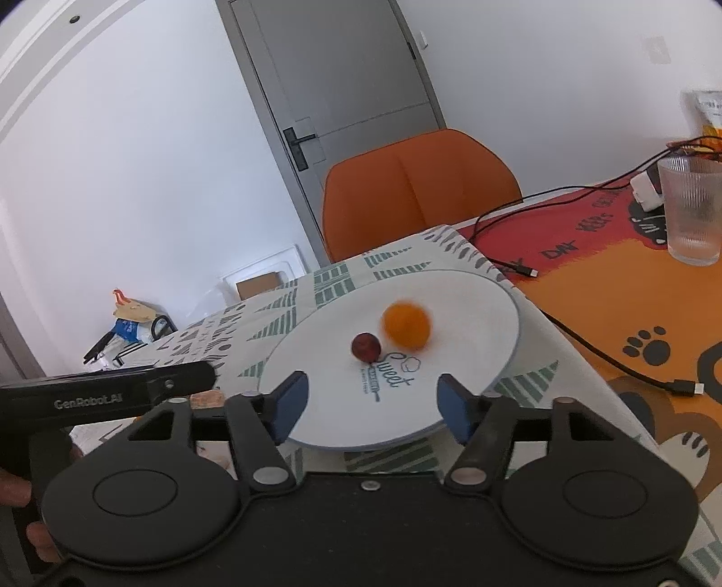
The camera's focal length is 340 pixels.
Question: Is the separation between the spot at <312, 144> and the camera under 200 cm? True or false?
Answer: true

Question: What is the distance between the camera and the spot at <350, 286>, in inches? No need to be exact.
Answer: about 18 in

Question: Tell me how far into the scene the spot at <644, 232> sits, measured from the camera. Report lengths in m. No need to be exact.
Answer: about 0.31 m

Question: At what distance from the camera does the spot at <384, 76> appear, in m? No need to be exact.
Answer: about 1.45 m

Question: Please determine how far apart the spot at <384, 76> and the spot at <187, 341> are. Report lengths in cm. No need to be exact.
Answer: about 158 cm

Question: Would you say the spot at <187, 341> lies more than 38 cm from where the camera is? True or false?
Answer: true

